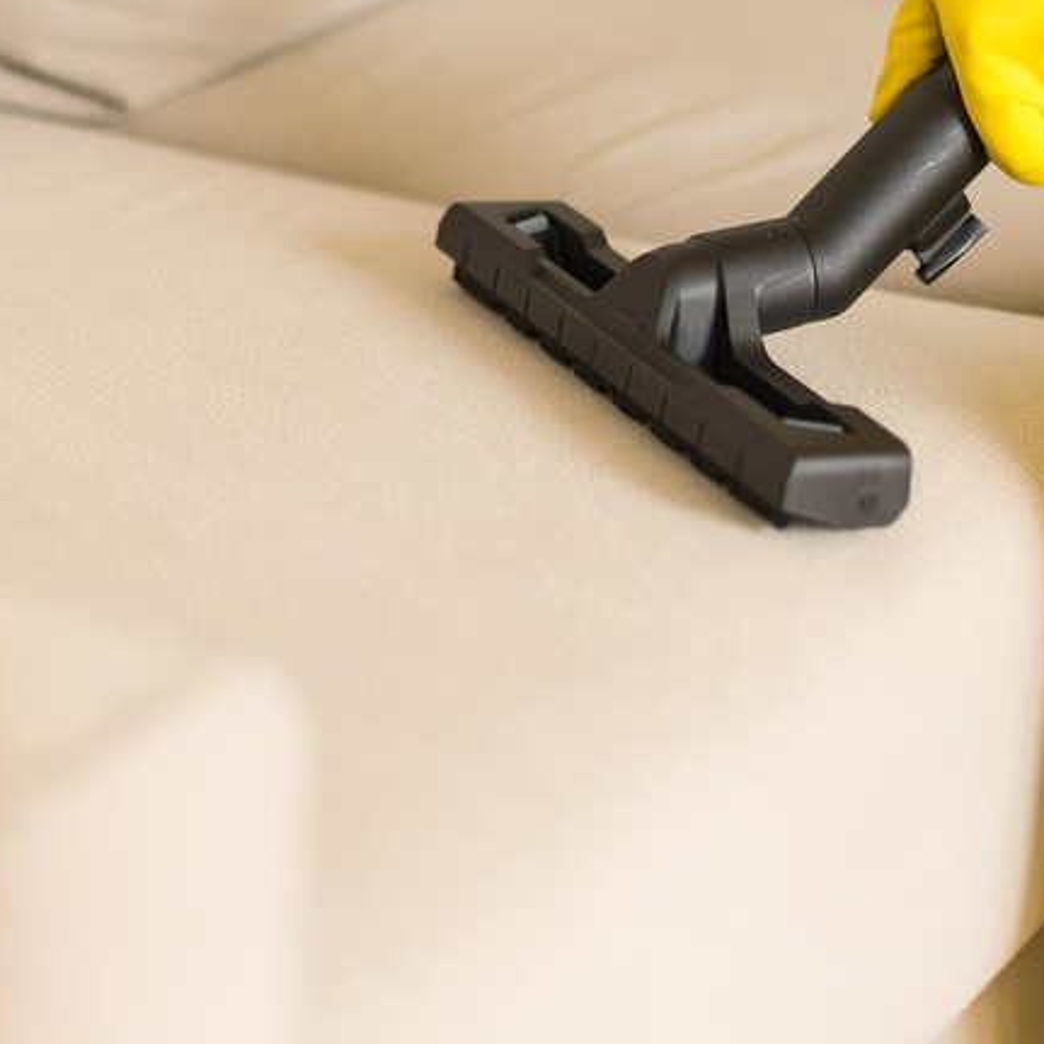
### Where along the depth axis is the vacuum nozzle head at (684, 352), counting from the camera? Answer in a sentence.
It's 5.7 feet away.

